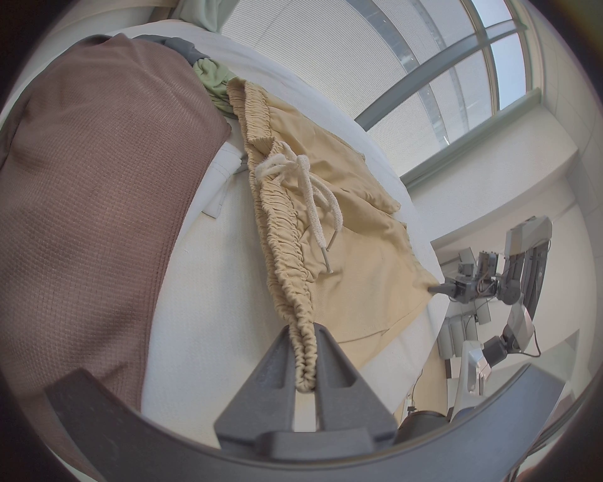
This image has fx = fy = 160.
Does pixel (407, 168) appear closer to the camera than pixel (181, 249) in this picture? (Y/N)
N
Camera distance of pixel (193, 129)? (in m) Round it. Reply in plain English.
Depth: 0.11m.
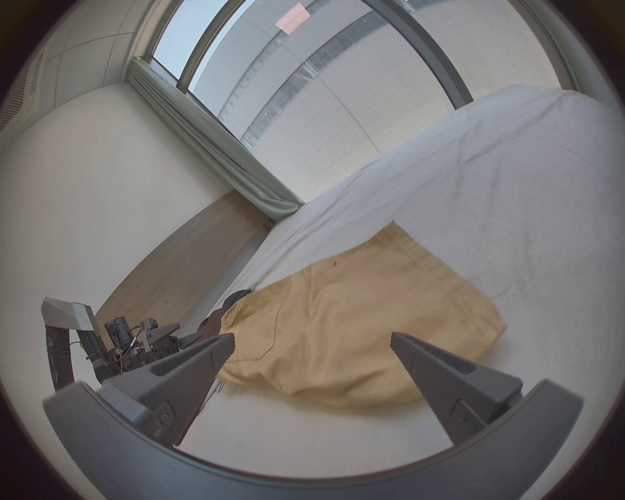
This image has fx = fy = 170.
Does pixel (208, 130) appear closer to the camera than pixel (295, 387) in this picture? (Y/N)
N
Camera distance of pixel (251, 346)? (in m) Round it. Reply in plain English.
Depth: 0.26m.
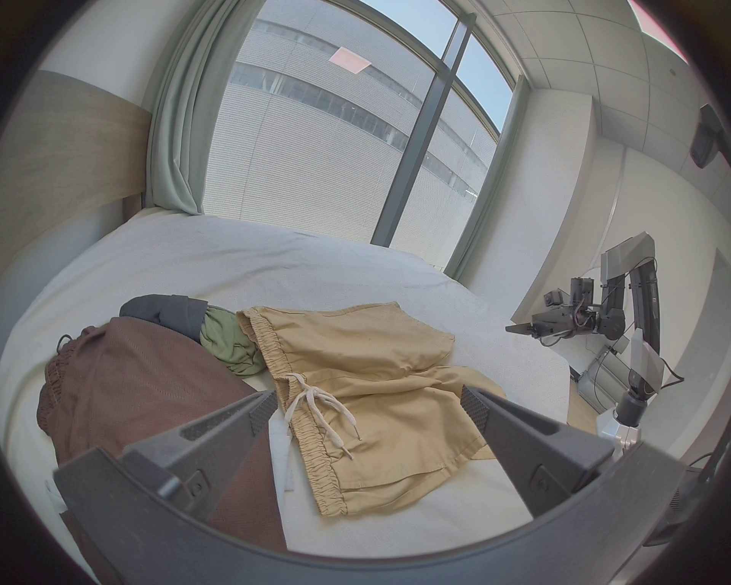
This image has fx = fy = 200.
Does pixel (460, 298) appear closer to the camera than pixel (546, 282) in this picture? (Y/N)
Y
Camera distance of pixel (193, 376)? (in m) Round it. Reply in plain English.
Depth: 0.17m.
